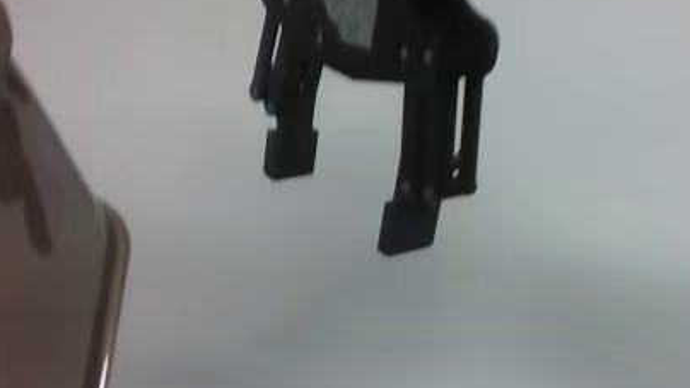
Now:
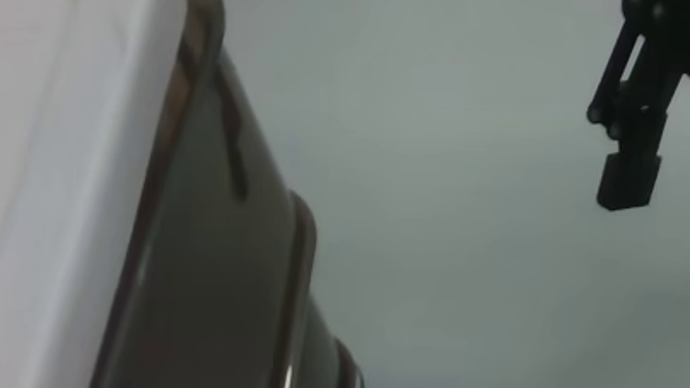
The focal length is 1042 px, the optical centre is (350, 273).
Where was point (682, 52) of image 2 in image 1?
[306, 35]
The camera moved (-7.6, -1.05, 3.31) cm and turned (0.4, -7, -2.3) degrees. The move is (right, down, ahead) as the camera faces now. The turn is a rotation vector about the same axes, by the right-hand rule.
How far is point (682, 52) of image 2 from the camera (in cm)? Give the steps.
In image 1: (306, 35)
Lens distortion: small
Corrected for the turn = (306, 35) rotated by (-0.4, 7, 2.3) degrees = (443, 43)
Disparity in x = 443 - 682 = -239 px
Pixels from centre = 443 - 350 = 93 px
Depth = (focal length × move right - pixels from centre × move ahead) / disparity = (1042 × (-7.6) - 93 × 3.31) / (-239) = (-7919.2 - 307.83) / (-239) = -8227.03 / (-239) = 34.4 cm
